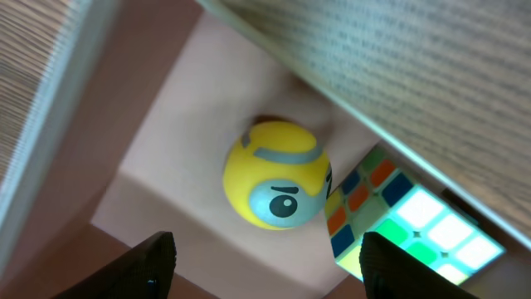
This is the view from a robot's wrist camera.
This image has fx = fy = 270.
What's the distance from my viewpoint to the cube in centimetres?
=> about 13 cm
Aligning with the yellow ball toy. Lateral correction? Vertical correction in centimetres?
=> right by 1 cm / up by 1 cm
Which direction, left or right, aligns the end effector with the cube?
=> right
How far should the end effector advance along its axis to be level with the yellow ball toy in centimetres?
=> about 4 cm
